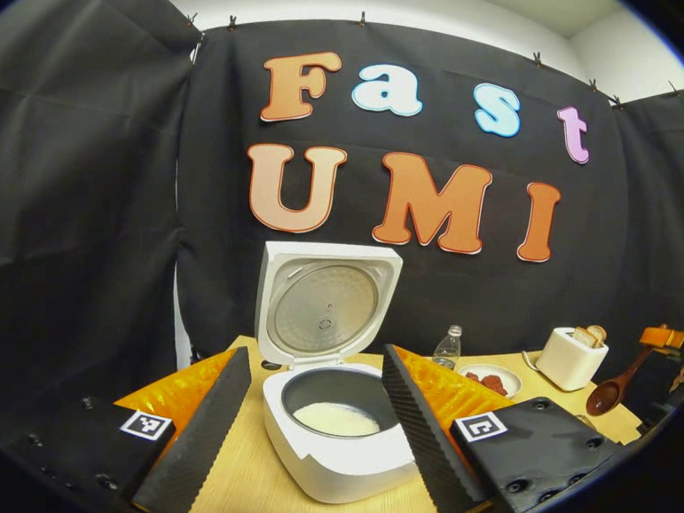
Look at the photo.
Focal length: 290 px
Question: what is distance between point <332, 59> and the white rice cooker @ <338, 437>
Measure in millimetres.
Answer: about 1115mm

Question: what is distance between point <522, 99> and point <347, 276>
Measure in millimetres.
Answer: about 988mm

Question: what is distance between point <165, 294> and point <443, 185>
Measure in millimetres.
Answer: about 1014mm

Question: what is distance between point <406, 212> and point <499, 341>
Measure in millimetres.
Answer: about 641mm

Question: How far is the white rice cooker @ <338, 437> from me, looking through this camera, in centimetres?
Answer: about 30.0cm

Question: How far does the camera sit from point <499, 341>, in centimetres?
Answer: about 88.8cm

